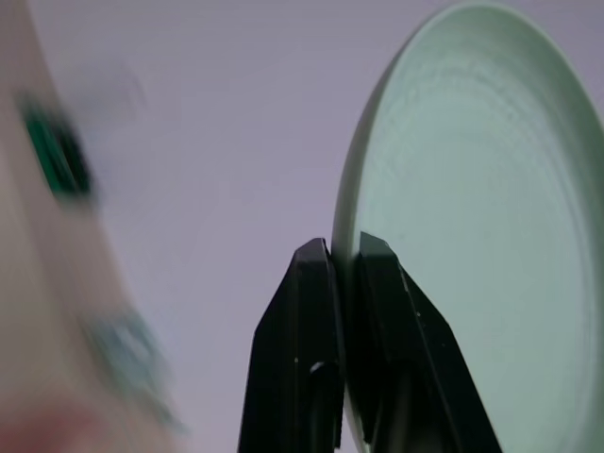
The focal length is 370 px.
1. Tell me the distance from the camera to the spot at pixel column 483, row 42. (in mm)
Approximately 142 millimetres.
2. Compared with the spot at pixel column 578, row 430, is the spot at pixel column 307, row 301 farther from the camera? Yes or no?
No.
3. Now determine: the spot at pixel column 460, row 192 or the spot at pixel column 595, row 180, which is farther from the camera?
The spot at pixel column 595, row 180.
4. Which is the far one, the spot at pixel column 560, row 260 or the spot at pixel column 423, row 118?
The spot at pixel column 560, row 260.
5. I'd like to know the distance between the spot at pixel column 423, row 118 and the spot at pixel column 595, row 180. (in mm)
Approximately 124 millimetres.
